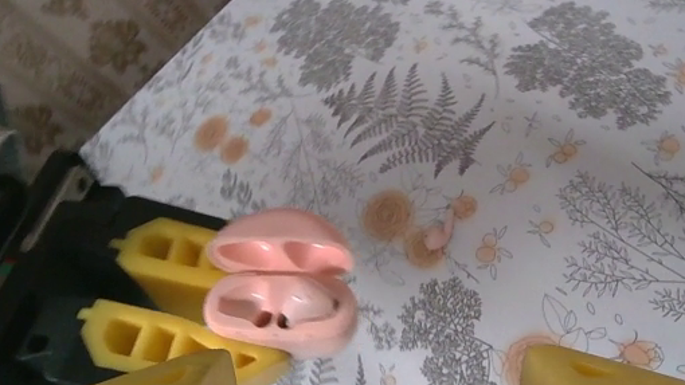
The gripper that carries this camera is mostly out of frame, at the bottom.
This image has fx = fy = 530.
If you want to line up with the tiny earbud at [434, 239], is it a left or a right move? right
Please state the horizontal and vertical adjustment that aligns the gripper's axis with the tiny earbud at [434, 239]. right: 0.044 meters; down: 0.123 meters
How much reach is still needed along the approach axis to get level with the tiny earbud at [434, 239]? about 0.237 meters
